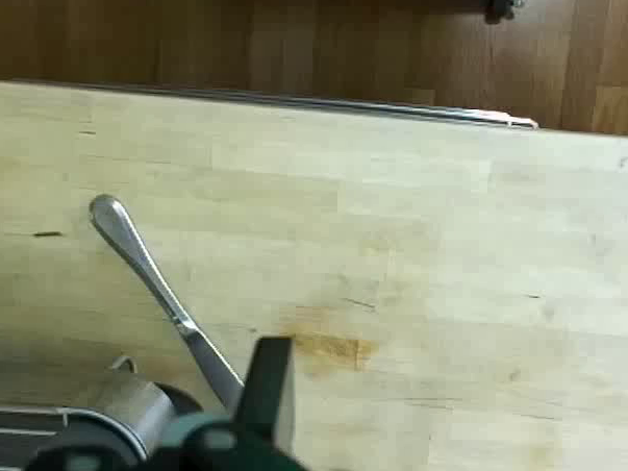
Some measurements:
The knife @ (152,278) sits 56.3 cm from the camera.
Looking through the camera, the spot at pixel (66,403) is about 46.1 cm away.
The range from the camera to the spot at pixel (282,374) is 13.8 cm.
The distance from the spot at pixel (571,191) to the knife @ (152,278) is 30.3 cm.
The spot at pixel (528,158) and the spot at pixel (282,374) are 41.6 cm apart.
